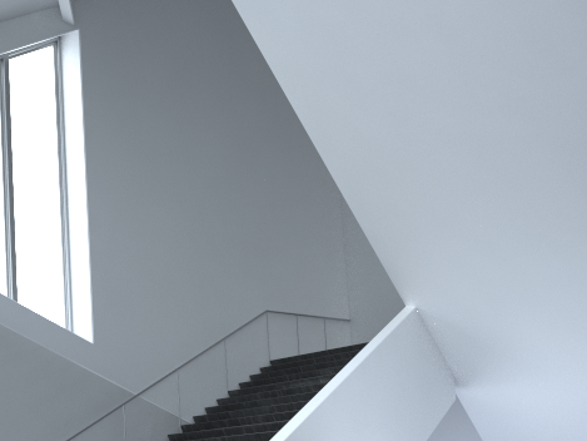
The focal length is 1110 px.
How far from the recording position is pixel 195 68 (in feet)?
78.9

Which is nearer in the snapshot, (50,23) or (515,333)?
(515,333)

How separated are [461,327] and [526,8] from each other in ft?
24.5

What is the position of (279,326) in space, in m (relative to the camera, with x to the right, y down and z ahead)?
(-0.31, 2.36, 24.81)

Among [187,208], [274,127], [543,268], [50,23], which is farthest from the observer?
[274,127]

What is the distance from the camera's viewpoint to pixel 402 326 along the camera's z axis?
17.4 metres

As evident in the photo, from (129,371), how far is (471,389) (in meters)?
6.34

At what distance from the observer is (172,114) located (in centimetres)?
2312

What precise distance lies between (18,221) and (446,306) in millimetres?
7846

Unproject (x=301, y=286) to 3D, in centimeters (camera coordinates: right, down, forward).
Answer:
(18, 152, 2575)

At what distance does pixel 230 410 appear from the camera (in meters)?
21.6

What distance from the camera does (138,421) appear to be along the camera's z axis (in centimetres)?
2069

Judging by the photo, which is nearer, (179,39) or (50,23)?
(50,23)

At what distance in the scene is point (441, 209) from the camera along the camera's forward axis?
15209 mm

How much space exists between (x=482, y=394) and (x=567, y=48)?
918 cm

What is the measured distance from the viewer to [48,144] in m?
21.0

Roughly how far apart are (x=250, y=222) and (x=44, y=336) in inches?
259

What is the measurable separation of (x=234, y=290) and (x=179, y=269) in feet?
5.70

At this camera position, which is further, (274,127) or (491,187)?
(274,127)

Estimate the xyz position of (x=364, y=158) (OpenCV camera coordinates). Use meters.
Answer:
(0.99, -0.85, 15.41)

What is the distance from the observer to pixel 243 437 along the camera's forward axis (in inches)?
737

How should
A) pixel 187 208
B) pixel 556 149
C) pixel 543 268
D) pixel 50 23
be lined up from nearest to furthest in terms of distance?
pixel 556 149, pixel 543 268, pixel 50 23, pixel 187 208

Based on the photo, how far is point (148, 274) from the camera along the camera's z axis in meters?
21.7
